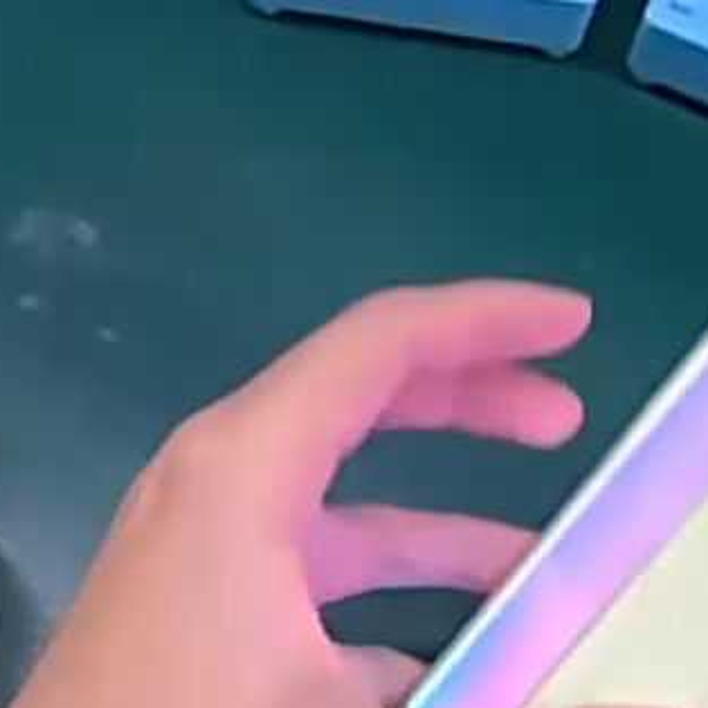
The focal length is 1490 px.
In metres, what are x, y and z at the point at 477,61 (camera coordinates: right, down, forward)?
(0.039, -0.091, 0.469)

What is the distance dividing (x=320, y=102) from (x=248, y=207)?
0.136 ft

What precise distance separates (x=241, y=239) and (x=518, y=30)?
0.104 m

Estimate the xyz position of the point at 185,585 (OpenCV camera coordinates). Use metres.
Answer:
(-0.025, 0.035, 0.223)

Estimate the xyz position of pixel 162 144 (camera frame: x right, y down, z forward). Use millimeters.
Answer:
(-59, -65, 461)

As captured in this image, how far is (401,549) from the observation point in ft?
0.957

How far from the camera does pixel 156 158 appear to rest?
45.9cm

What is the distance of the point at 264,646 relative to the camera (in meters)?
0.216

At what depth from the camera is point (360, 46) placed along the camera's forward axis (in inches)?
18.59

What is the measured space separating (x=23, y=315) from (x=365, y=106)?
0.433 feet

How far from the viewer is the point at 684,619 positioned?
203 millimetres

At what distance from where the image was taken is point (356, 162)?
469 millimetres

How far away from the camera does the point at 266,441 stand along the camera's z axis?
0.766 feet

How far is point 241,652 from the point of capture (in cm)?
21.6

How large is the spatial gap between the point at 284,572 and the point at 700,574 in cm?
6.1

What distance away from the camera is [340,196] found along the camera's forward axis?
46.7 centimetres

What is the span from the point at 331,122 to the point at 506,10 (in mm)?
65
